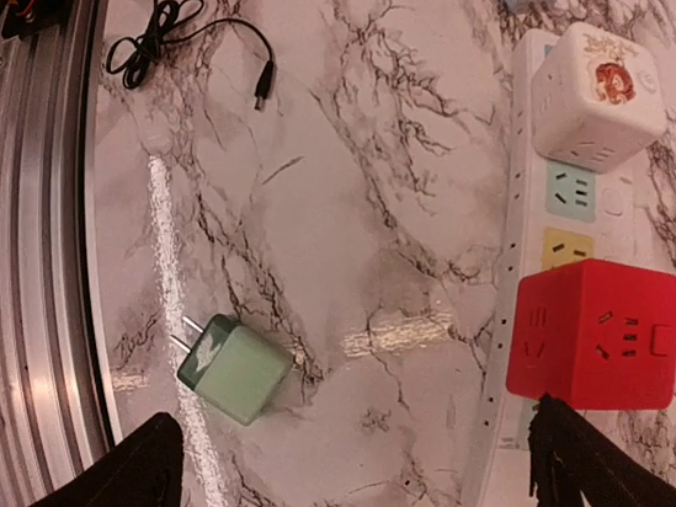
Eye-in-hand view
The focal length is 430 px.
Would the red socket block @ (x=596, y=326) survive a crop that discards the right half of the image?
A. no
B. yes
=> A.
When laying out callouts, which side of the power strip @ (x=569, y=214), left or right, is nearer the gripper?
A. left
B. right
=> A.
